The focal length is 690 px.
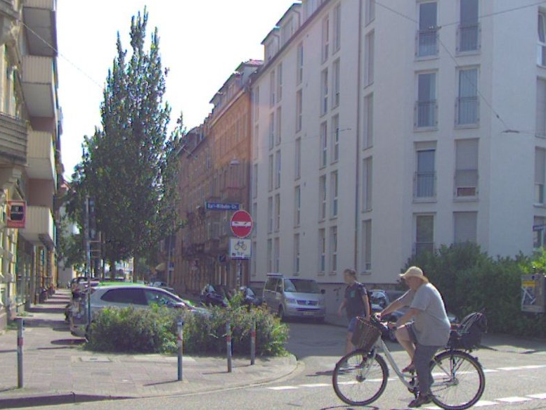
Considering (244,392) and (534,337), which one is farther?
(534,337)

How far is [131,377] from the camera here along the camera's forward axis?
32.9 ft

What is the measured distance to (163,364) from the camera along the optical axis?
462 inches

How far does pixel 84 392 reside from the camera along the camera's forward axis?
845 centimetres

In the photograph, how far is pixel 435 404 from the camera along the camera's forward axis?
869 centimetres

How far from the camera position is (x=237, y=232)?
15.8 metres

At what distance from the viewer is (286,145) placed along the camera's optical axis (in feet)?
141

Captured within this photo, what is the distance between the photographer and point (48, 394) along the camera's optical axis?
8.11m

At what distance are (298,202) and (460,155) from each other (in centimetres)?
1347

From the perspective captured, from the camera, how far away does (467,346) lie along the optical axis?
28.0 feet

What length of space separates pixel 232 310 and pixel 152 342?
1867mm

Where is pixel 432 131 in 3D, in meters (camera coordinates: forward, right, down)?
(28.47, 6.09, -2.70)

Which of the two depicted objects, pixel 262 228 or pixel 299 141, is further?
pixel 262 228

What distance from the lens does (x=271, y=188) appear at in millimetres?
45413

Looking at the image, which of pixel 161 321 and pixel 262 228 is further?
pixel 262 228

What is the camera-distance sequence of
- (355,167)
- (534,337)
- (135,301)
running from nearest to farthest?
(135,301), (534,337), (355,167)

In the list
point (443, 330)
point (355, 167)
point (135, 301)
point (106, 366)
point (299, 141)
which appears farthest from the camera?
point (299, 141)

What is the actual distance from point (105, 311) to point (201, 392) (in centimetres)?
582

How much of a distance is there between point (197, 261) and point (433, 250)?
147 feet

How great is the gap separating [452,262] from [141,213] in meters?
11.3

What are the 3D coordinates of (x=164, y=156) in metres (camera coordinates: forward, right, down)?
(26.35, -4.19, -1.78)

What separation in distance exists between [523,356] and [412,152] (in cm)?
1468

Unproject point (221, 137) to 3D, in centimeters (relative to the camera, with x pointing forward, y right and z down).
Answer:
(6044, -456, -553)
